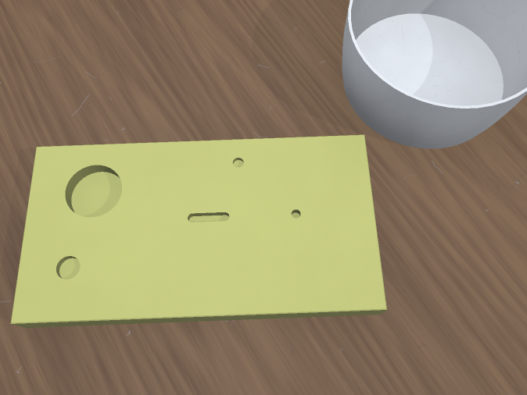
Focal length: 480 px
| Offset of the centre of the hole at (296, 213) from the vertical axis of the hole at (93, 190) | 0.12 m |
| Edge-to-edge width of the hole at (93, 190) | 0.03 m |
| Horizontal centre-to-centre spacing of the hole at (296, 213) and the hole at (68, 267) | 0.13 m |
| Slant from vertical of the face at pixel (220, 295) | 90° |
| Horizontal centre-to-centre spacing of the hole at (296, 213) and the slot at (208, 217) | 0.05 m |
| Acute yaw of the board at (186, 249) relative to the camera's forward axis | 89° |
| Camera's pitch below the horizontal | 68° |
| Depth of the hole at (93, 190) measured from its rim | 0.01 m |
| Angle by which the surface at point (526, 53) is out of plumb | 5° |
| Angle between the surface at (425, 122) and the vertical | 3° |
